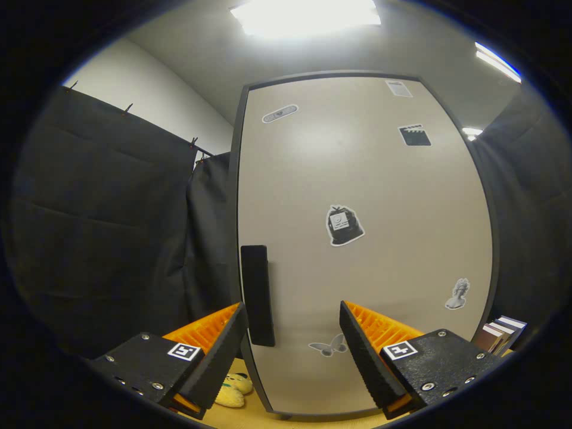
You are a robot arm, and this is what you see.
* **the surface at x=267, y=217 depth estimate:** 24.9 centimetres.
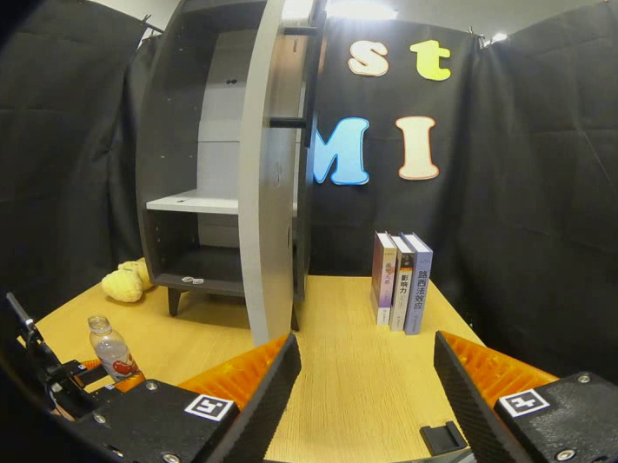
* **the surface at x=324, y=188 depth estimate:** 102.5 centimetres.
